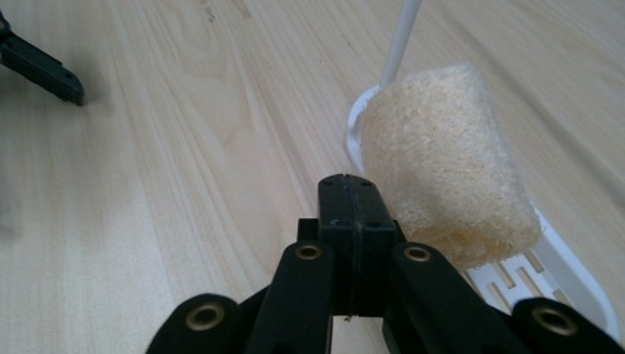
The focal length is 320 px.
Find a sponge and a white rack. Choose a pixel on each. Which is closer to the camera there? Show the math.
Sponge: at (444, 167), depth ≈ 11.6 cm
White rack: at (582, 283), depth ≈ 14.7 cm
Comparison: 11.6 < 14.7
Closer to the camera: sponge
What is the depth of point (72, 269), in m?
0.159
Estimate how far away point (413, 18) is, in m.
0.143
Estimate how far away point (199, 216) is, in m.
0.172
